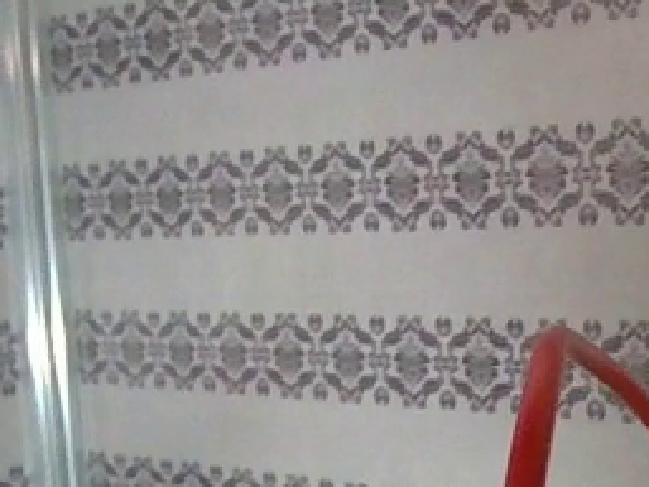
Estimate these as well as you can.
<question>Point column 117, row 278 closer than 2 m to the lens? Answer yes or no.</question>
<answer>yes</answer>
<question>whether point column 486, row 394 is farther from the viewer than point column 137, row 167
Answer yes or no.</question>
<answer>no</answer>
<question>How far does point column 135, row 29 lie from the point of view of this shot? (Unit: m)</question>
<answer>approx. 0.892 m</answer>
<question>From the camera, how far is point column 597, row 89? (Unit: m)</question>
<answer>approx. 0.642 m</answer>
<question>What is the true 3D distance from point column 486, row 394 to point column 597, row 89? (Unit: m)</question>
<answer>approx. 0.232 m</answer>
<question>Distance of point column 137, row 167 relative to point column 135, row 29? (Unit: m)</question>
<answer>approx. 0.118 m</answer>
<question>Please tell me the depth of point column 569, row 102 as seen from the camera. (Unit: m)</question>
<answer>approx. 0.656 m</answer>
